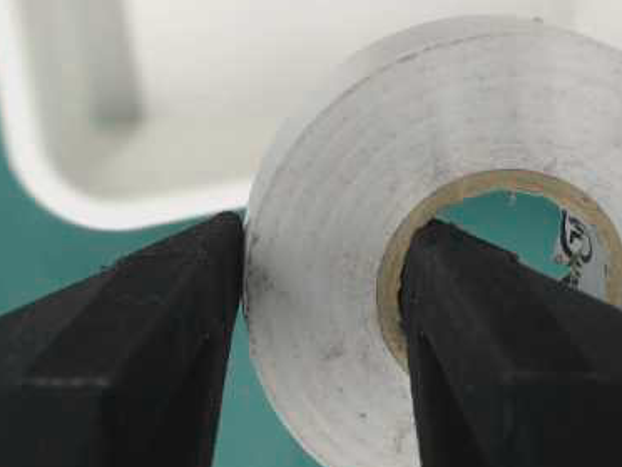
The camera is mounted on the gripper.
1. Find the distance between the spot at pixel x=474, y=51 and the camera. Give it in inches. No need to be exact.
5
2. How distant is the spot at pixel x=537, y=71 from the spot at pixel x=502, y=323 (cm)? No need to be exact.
4
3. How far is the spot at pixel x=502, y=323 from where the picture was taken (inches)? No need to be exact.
4
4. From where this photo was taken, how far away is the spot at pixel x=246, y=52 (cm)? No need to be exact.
36
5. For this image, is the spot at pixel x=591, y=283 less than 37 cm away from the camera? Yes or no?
Yes.
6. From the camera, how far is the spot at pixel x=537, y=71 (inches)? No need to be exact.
5
